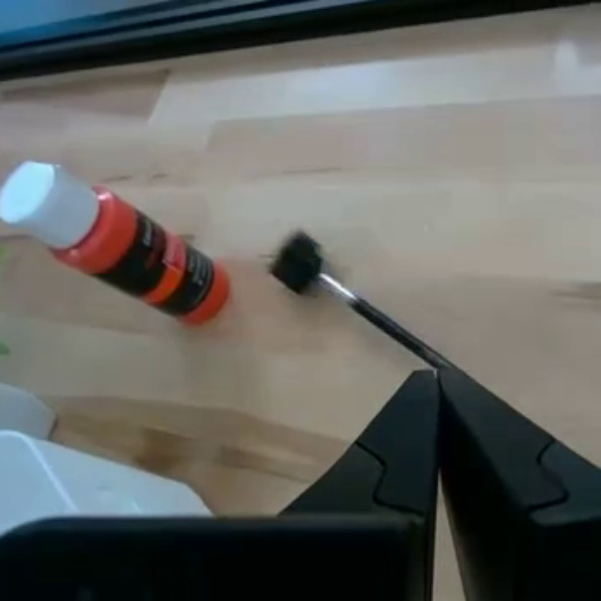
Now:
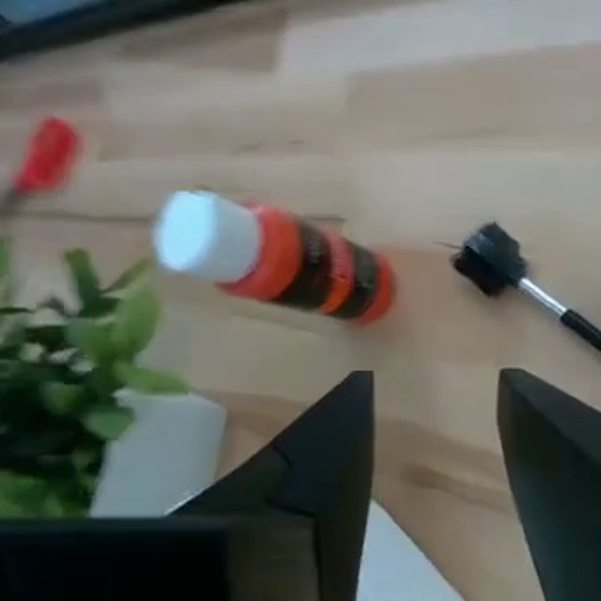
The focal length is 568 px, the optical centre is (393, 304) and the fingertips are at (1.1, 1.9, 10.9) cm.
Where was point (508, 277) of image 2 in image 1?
[309, 274]
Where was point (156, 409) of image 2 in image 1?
out of view
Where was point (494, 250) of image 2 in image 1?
[299, 252]
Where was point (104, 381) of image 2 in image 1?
out of view
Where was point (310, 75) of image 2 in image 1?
[182, 121]
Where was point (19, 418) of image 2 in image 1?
out of view
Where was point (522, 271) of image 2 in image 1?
[320, 267]
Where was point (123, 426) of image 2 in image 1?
out of view
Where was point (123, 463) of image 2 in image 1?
out of view
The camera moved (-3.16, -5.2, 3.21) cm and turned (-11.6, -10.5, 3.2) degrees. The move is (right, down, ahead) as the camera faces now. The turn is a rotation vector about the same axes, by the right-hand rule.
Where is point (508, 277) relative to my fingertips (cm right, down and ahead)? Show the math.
In image 1: (309, 274)
Lens distortion: small
Without the rotation = (309, 274) rotated by (11.6, 10.5, -3.2) degrees = (408, 158)
Disparity in y = 158 - 277 = -119 px
Pixels from centre = 158 - 304 = -146 px
Depth = (focal length * move down - pixels from centre * move ahead) / disparity = (568 * (-5.2) - (-146) * 3.21) / (-119) = (-2953.6 - (-468.66)) / (-119) = -2484.94 / (-119) = 20.9 cm
Right of the camera = (x - centre x) * depth / focal length = (508 - 393) * 20.9 / 568 = 4.2 cm
Down from the camera = (y - centre y) * depth / focal length = (277 - 304) * 20.9 / 568 = -1.0 cm
From the fingertips = (right, down, depth) - fingertips = (4.2, -1.0, 20.9) - (1.1, 1.9, 10.9) = (3.1, -2.9, 10.0) cm
If I closed now, would that point be between the fingertips? no
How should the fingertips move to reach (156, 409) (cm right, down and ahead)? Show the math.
In image 1: out of view, so can't triangulate
Depth ≈ 24.5 cm
Right of the camera = (x - centre x) * depth / focal length = (156 - 393) * 24.5 / 568 = -10.2 cm
Down from the camera = (y - centre y) * depth / focal length = (409 - 304) * 24.5 / 568 = 4.5 cm
From the fingertips = (right, down, depth) - fingertips = (-10.2, 4.5, 24.5) - (1.1, 1.9, 10.9) = (-11.3, 2.6, 13.6) cm
If I closed now, would that point be between the fingertips? no
